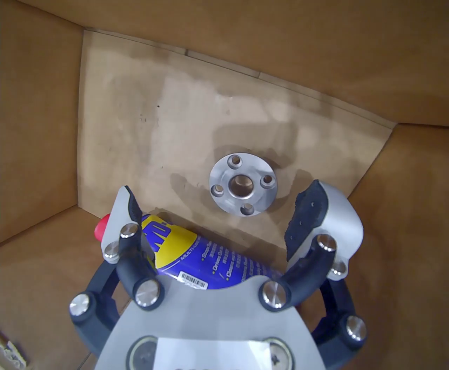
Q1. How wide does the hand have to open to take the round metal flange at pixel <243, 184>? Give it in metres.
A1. Somewhere near 0.055 m.

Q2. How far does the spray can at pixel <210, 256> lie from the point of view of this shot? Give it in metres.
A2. The camera is 0.151 m from the spray can at pixel <210, 256>.

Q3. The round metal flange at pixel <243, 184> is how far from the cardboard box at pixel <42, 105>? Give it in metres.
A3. I'd say 0.201 m.

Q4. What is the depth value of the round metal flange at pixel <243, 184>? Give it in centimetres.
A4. Estimated at 14.0 cm.

